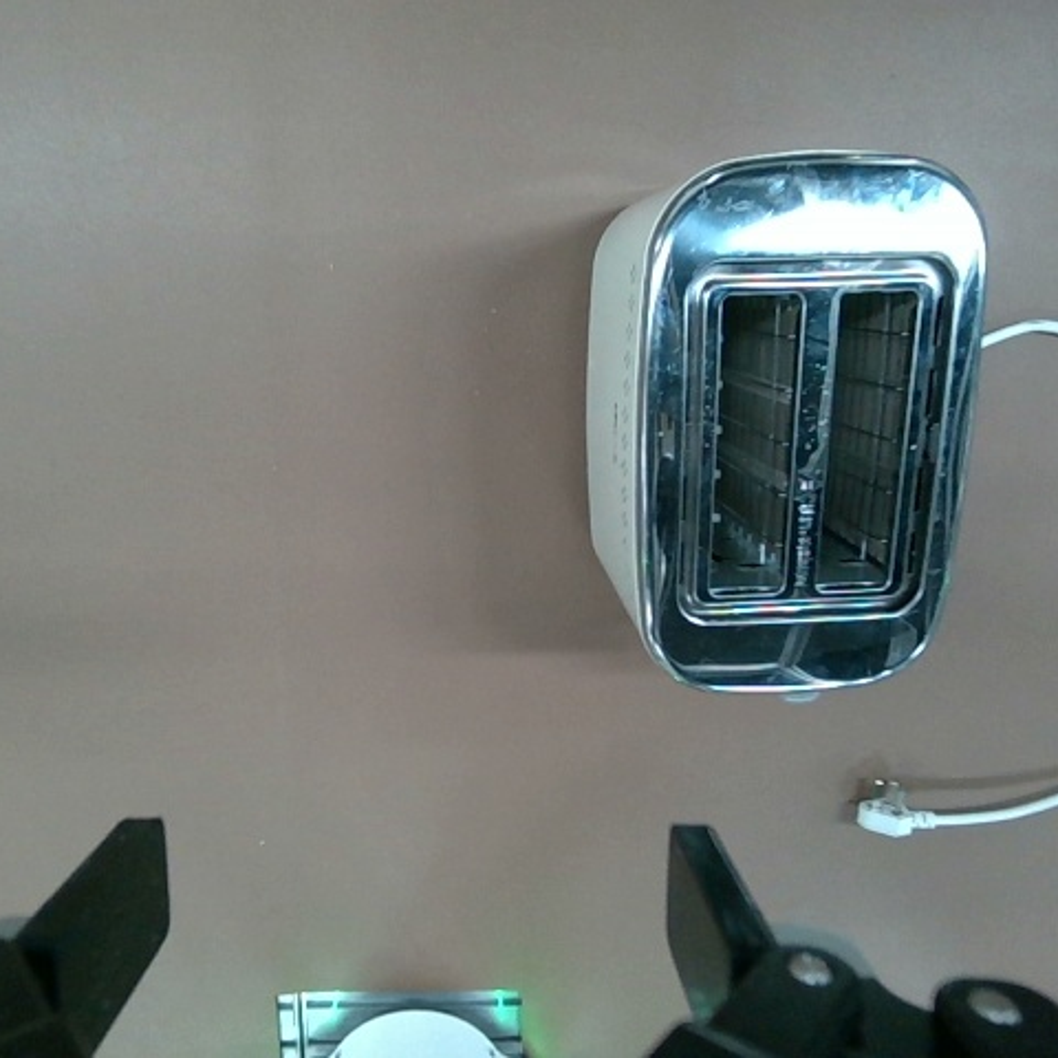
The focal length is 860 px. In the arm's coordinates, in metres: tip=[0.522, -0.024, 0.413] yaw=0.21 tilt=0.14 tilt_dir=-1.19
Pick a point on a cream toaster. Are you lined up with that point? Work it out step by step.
Cream toaster: pixel (794, 441)
Spot straight below the gripper: (443, 466)
Gap right in the image ≈ 0.168 m
Gap up in the image ≈ 0.039 m
Image right, in the arm's axes = (cos(yaw), sin(yaw)) = (cos(0.21), sin(0.21)) = (0.978, 0.208)
Image up, in the arm's axes = (-sin(yaw), cos(yaw)) = (-0.208, 0.978)
Move = gap right · image right + gap up · image up = 0.168 · (0.978, 0.208) + 0.039 · (-0.208, 0.978) = (0.156, 0.073) m
New position = tip + move = (0.522, -0.024) + (0.156, 0.073) = (0.678, 0.049) m
Distance to move = √(0.156² + 0.073²) = 0.172 m
Lined up (within 0.02 m)? 0.172 ≥ 0.02, so no
